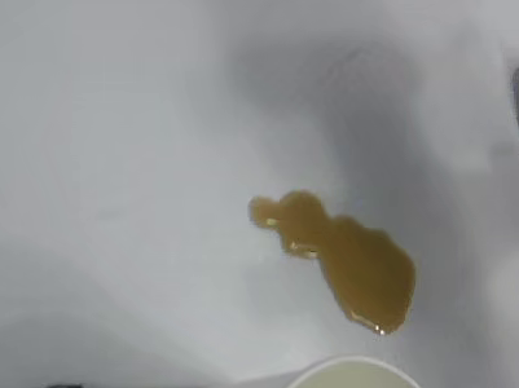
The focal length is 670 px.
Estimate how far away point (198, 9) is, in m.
0.253
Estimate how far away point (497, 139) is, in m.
0.346
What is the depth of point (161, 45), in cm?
24.1
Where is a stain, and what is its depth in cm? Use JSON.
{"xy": [368, 270], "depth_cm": 28.1}
